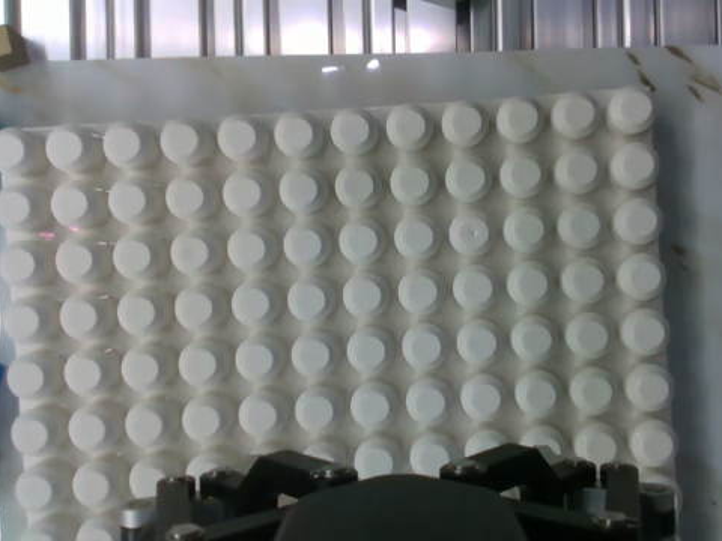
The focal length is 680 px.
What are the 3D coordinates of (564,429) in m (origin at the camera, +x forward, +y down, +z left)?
(0.390, 0.093, -0.119)

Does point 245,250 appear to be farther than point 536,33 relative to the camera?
No

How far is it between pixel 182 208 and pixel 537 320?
0.212 m

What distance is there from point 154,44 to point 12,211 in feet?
0.430

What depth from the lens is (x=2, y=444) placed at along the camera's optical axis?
438 mm

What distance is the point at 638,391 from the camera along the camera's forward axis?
0.379 metres

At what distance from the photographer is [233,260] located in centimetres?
39.3

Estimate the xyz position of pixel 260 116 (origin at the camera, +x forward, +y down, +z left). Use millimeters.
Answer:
(392, -88, 57)

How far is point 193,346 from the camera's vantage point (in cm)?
39.4

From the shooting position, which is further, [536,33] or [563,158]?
[536,33]

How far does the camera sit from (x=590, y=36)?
0.419 m

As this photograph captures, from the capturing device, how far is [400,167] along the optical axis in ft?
1.261

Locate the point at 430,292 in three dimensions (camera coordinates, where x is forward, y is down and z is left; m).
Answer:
(0.384, 0.012, -0.040)

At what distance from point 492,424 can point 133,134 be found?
26.1cm

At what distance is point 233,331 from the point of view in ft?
1.306

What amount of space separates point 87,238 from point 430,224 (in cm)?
19.4

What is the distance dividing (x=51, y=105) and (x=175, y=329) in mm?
163

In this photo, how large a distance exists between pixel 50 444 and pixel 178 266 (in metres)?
0.122

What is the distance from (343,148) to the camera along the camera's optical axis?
0.385 metres

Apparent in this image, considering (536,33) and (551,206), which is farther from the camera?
(536,33)

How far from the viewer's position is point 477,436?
38.9 centimetres
